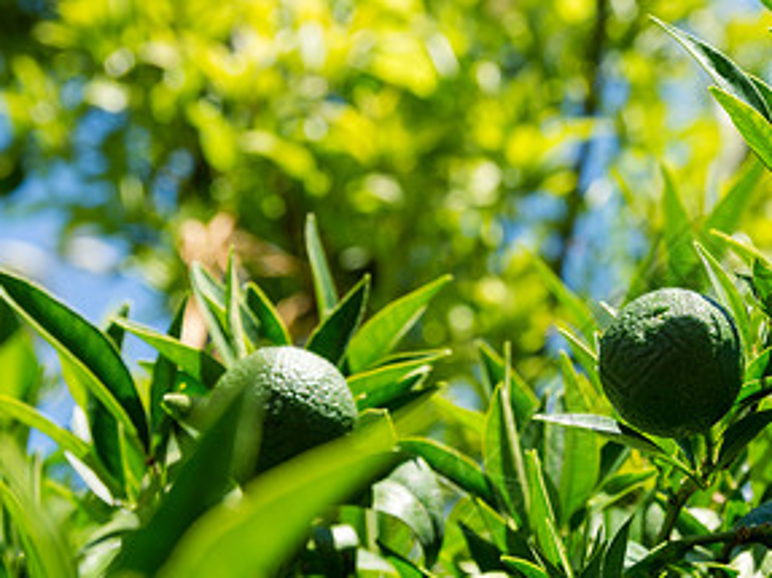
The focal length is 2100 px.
- distant one of the green leaf seen at (248, 544), the pointed leaf seen at (391, 326): pointed leaf
- point-to-point distance the green leaf seen at (248, 544)–the dark green leaf seen at (603, 428) (centimeters): 29
- the dark green leaf seen at (603, 428) range from camera (centimeters): 74
- depth reading for the surface at (679, 385) (centimeters): 70
- the surface at (698, 329) depth (centimeters): 71
